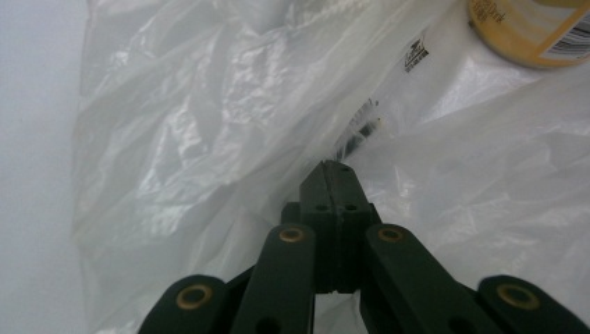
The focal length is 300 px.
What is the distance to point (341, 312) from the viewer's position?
86 millimetres

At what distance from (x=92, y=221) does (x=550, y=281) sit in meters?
0.155

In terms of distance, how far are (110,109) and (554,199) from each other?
6.66 inches

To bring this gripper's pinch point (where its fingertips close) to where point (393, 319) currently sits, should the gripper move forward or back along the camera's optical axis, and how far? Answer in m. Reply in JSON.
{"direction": "back", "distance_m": 0.052}

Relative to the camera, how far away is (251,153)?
0.118 m

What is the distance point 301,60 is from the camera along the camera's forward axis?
0.133 meters

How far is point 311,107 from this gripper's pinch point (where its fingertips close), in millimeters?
33

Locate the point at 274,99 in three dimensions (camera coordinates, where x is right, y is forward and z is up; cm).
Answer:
(-0.8, 12.9, 2.9)

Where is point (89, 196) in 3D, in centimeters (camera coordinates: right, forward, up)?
(-6.6, 9.7, -1.0)

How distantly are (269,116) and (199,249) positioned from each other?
5.9 centimetres

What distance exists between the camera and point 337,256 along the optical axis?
78 millimetres

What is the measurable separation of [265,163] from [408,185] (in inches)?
2.06

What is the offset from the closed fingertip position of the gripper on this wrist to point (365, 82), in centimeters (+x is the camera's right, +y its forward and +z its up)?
(1.7, 0.4, 3.9)

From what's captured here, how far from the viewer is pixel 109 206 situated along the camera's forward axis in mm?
96

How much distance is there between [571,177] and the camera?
0.114 meters

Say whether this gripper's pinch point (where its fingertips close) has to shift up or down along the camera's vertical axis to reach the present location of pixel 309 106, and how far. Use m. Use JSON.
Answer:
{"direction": "up", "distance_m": 0.031}

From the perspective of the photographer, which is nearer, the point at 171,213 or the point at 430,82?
the point at 171,213

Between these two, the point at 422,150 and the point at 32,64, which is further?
the point at 32,64

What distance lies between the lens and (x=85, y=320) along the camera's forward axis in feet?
0.326

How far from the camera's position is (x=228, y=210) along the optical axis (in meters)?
0.107

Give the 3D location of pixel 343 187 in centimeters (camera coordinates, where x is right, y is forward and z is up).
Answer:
(1.4, 8.9, -0.6)

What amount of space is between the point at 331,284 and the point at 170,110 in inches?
3.41

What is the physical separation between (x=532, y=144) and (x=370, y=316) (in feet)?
0.332

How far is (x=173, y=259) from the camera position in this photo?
0.095 m
